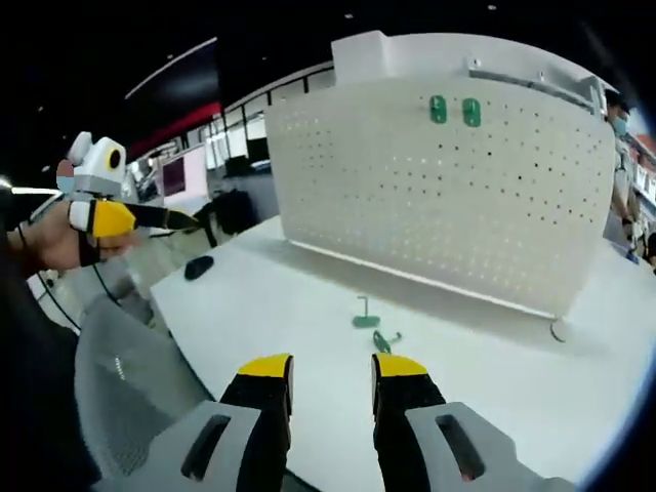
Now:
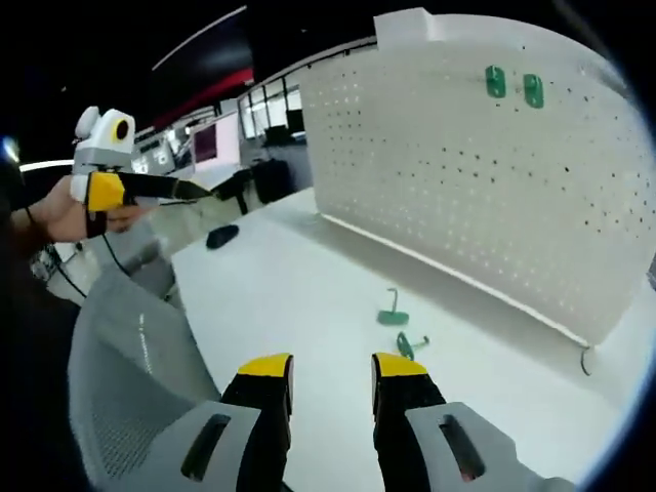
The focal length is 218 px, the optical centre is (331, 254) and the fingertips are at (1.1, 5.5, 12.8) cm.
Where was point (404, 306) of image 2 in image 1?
[374, 311]
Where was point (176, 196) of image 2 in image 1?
[168, 226]
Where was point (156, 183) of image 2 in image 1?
[149, 214]
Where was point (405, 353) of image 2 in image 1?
[382, 347]
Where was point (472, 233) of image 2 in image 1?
[426, 241]
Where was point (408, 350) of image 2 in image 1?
[384, 345]
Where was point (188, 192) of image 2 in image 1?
[178, 222]
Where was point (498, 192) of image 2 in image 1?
[446, 203]
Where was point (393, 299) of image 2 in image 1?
[364, 306]
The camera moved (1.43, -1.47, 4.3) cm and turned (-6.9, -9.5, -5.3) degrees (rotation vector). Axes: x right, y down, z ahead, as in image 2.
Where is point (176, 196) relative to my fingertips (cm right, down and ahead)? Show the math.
Match in image 1: (168, 226)
Lens distortion: too large to triangulate
Depth ≈ 20.2 cm
Right of the camera ≈ -18.2 cm
Down from the camera ≈ -6.8 cm
Offset = (right, down, depth) − fingertips = (-18.2, -6.8, 20.2) − (1.1, 5.5, 12.8) = (-19.3, -12.3, 7.4) cm
Would closing now pinch that exact spot? no
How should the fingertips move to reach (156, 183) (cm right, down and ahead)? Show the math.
Match in image 1: (149, 214)
Lens distortion: significant, but it mostly cancels in the depth
Without the rotation = (149, 214) rotated by (6.9, 9.5, 5.3) degrees = (204, 178)
Shift in x = 204 − 156 = 48 px
Pixels from centre = 204 − 331 = -127 px
Depth = (focal length × move right − pixels from centre × move ahead) / shift = (218 × 1.43 − (-127) × 4.3) / 48 = (311.74 − (-546.1)) / 48 = 857.84 / 48 = 17.9 cm
Right of the camera ≈ -20.1 cm
Down from the camera ≈ -8.0 cm
Offset = (right, down, depth) − fingertips = (-20.1, -8.0, 17.9) − (1.1, 5.5, 12.8) = (-21.2, -13.5, 5.1) cm
Would closing now pinch that exact spot? no
